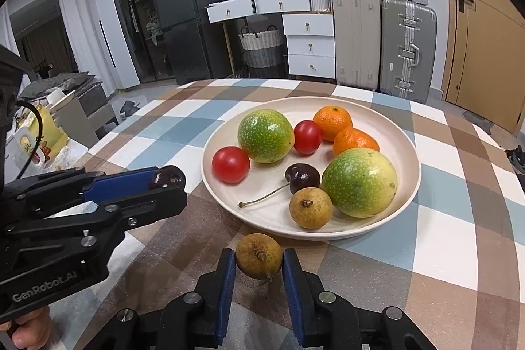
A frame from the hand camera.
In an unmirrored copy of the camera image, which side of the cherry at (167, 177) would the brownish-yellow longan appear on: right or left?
Right.
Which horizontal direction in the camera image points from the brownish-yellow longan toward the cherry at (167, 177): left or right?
Left.
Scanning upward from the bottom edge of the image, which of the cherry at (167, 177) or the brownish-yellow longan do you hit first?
The brownish-yellow longan.
